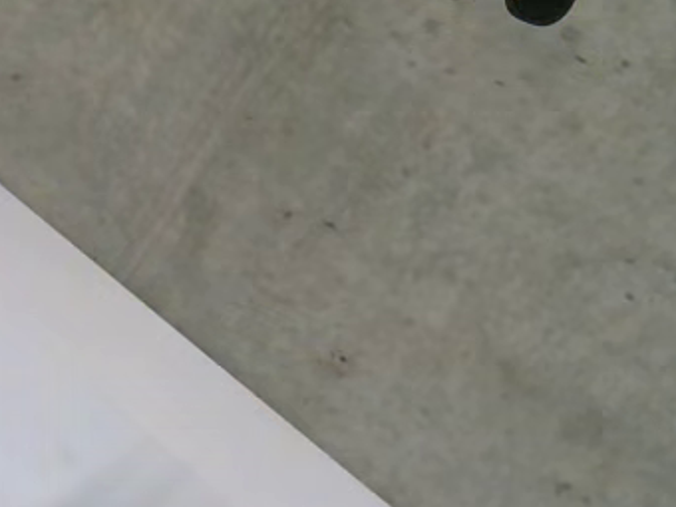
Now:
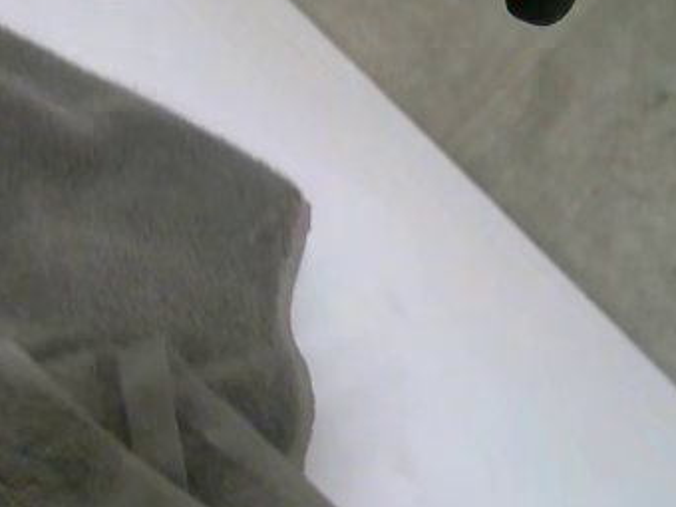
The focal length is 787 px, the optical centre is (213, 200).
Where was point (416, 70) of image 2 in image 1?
[82, 205]
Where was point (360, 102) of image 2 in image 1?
[31, 243]
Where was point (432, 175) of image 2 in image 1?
[105, 307]
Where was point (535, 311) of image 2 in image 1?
[208, 422]
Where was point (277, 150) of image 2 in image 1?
out of view
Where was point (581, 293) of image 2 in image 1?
[250, 393]
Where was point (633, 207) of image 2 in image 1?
[279, 311]
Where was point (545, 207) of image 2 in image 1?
[210, 320]
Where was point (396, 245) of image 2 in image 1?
[70, 389]
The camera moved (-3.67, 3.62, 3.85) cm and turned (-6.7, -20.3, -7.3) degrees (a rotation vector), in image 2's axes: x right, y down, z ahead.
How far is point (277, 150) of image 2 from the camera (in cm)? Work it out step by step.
In image 1: out of view, so can't triangulate
Depth ≈ 54.7 cm
